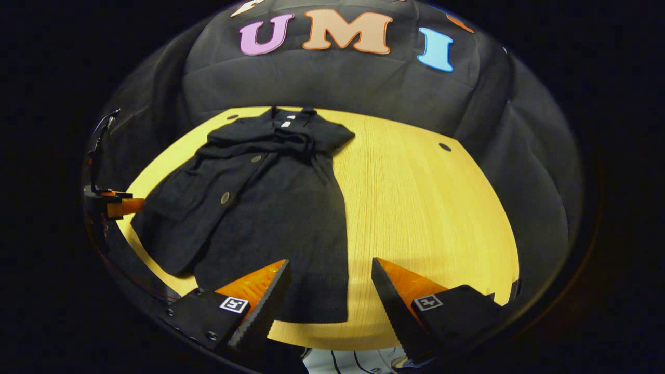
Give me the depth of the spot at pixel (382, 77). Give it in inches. 20.2 inches
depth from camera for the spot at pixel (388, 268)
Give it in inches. 4.8 inches
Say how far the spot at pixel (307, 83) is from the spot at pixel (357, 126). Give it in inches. 15.3 inches
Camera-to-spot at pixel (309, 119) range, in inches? 17.3 inches
